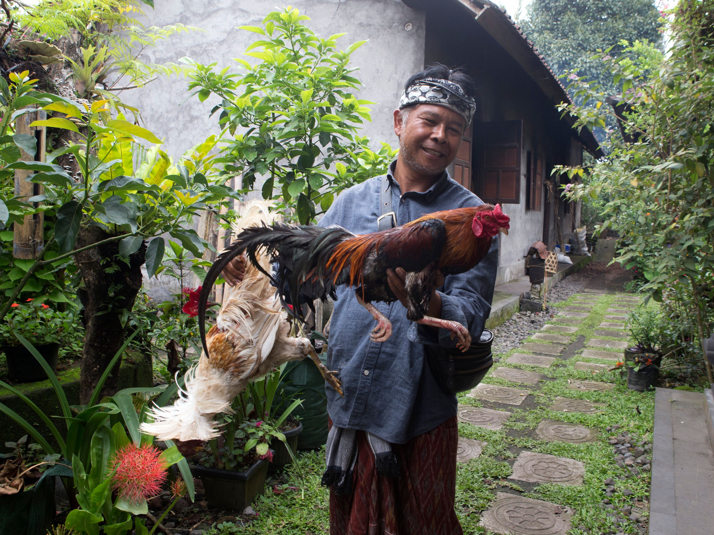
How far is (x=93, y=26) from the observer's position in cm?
576

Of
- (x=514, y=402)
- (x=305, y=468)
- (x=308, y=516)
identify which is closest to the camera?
(x=308, y=516)

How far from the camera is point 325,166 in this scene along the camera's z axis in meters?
2.99

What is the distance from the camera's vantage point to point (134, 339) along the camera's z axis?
3.56 m

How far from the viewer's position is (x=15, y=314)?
3174 millimetres

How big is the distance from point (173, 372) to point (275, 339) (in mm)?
1621

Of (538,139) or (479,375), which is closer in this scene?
(479,375)

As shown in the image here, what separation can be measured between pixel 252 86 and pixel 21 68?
88.7 inches

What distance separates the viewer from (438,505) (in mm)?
1708

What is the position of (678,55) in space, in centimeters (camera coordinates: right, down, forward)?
(267, -177, 395)

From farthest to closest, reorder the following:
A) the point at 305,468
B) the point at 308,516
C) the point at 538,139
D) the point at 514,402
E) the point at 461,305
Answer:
the point at 538,139
the point at 514,402
the point at 305,468
the point at 308,516
the point at 461,305

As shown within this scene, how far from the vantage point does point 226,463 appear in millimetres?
2811

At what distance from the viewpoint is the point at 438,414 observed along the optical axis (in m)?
1.70

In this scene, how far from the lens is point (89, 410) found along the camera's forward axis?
2.17 meters

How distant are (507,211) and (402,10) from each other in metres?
4.72

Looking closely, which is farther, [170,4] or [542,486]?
[170,4]

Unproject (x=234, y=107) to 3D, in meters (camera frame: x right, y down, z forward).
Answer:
(-0.74, -0.96, 2.93)

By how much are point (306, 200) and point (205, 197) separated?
2.31ft

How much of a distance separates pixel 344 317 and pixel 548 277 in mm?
10152

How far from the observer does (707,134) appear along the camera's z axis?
3.59m

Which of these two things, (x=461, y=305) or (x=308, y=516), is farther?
(x=308, y=516)

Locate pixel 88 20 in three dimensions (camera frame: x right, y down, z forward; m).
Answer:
(-2.63, -2.43, 4.81)

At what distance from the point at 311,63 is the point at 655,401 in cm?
392
